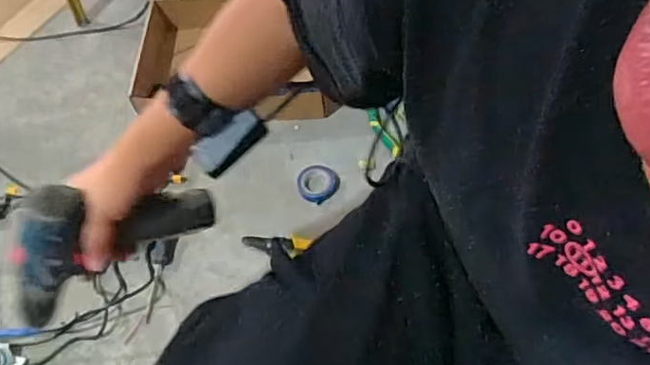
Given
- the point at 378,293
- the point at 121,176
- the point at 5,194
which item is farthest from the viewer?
the point at 5,194

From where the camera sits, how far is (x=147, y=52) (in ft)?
3.853

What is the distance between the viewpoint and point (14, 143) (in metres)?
1.111

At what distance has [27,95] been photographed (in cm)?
117.5

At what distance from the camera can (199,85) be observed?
1.782 feet

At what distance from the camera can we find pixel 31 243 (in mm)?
530

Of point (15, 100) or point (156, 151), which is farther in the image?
point (15, 100)

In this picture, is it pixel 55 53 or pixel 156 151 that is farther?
pixel 55 53

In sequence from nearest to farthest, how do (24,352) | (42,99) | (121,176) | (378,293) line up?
(378,293)
(121,176)
(24,352)
(42,99)

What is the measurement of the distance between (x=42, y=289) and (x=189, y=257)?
392 mm

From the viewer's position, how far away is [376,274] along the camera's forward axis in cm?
48.7

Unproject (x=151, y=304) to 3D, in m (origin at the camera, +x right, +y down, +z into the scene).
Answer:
(-0.277, 0.194, 0.932)

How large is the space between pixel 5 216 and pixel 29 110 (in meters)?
0.236

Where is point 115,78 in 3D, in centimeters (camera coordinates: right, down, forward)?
(-42.3, -21.1, 118.0)

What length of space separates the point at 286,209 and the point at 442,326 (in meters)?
0.587

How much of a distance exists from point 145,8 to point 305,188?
570 mm

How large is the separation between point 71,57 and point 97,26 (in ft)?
0.329

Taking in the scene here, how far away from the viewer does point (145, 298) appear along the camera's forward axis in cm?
93.3

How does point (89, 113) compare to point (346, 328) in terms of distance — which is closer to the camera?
point (346, 328)

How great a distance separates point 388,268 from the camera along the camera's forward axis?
1.587 ft

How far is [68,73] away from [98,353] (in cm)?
60.3

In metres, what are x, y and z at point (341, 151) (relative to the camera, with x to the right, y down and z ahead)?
(0.030, -0.056, 1.074)

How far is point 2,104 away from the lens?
1.172m
